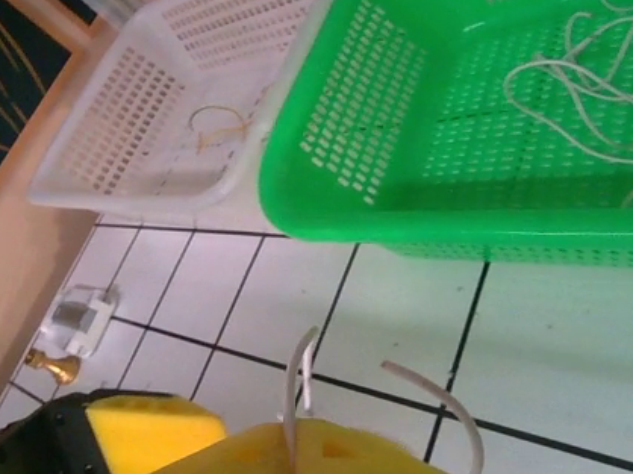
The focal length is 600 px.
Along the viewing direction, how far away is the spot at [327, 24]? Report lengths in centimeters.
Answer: 40.1 centimeters.
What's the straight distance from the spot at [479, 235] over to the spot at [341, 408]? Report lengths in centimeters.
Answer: 16.3 centimeters.
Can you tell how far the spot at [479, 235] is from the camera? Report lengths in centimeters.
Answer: 24.7 centimeters.
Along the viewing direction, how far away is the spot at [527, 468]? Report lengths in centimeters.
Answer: 28.5 centimeters.
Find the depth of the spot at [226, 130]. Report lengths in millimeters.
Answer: 607 millimeters.
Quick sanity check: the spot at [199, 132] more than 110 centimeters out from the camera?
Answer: No.
